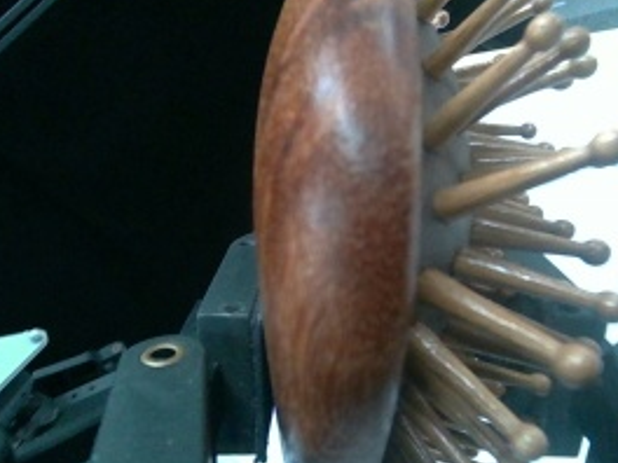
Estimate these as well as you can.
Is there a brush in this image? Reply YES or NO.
YES
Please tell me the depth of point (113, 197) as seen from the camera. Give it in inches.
46.2
